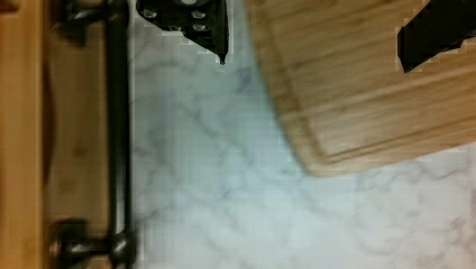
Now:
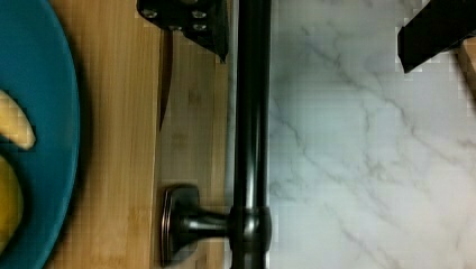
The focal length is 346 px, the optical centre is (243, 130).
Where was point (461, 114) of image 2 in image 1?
[281, 150]
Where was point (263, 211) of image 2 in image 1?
[129, 234]
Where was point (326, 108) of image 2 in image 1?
[192, 150]
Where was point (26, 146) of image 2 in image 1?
out of view
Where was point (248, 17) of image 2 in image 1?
[114, 95]
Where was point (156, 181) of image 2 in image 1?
[45, 216]
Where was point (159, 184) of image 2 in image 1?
[49, 220]
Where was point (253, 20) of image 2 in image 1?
[118, 97]
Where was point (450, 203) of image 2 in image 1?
[277, 214]
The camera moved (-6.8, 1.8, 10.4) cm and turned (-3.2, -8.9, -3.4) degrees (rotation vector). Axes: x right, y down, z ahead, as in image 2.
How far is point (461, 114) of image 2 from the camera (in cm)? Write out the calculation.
Match in image 1: (281, 150)
Lens distortion: small
Corrected for the turn = (281, 150) rotated by (3.2, 8.9, 3.4) degrees = (336, 135)
Disparity in x = 336 - 461 = -125 px
Pixels from centre = 336 - 243 = 93 px
Depth = (focal length * move right - pixels from centre * move ahead) / disparity = (346 * (-6.8) - 93 * 10.4) / (-125) = (-2352.8 - 967.2) / (-125) = -3320 / (-125) = 26.6 cm
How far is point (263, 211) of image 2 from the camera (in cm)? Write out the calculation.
Match in image 1: (129, 234)
Lens distortion: small
Corrected for the turn = (129, 234) rotated by (3.2, 8.9, 3.4) degrees = (182, 205)
Disparity in x = 182 - 263 = -81 px
Pixels from centre = 182 - 243 = -61 px
Depth = (focal length * move right - pixels from centre * move ahead) / disparity = (346 * (-6.8) - (-61) * 10.4) / (-81) = (-2352.8 - (-634.4)) / (-81) = -1718.4 / (-81) = 21.2 cm
